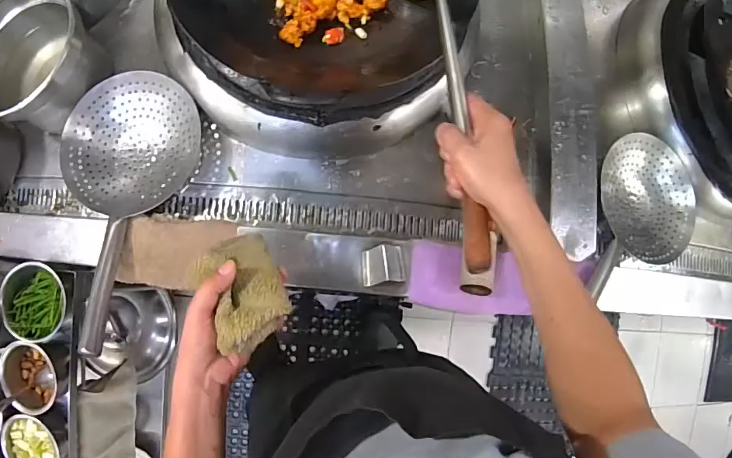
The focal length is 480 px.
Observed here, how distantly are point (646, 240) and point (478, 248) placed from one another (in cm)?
52.9

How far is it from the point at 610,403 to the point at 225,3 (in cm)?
65.6

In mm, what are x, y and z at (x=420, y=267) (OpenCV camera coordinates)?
(78, 53, 671)

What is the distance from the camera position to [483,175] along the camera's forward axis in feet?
1.406

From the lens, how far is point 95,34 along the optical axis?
0.739 meters

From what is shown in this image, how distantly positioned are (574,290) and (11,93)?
0.889 m

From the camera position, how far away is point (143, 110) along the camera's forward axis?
2.284 feet

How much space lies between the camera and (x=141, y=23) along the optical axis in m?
0.705

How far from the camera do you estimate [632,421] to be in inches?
14.35

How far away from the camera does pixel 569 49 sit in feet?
2.451

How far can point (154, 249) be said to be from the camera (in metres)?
0.652

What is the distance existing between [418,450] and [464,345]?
1.117 meters

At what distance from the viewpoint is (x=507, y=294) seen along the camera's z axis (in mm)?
652

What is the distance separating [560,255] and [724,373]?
1.637m

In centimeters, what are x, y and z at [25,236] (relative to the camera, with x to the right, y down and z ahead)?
(-55.4, 0.1, 63.7)

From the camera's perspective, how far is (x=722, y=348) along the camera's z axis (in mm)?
1391

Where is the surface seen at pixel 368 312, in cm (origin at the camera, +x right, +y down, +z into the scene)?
(1.0, 24.5, 139.4)
